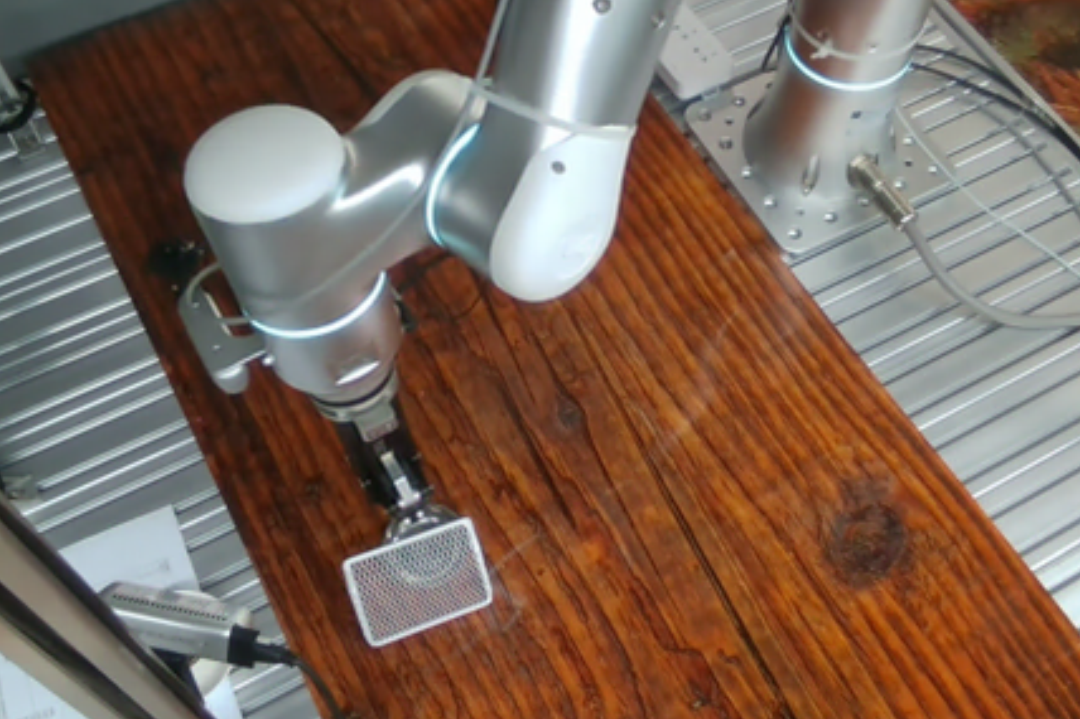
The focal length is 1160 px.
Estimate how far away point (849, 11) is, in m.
1.034
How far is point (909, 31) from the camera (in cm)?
106.1
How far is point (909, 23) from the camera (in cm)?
105.0
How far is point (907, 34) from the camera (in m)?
1.062
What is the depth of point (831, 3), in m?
1.040
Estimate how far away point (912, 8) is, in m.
1.033
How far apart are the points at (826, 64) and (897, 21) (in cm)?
8.0
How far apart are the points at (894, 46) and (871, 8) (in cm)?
6.0
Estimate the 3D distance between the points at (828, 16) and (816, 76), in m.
0.075
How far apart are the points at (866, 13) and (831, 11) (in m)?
0.033
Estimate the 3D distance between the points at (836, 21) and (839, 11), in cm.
1.1
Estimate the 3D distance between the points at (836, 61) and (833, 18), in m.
0.049
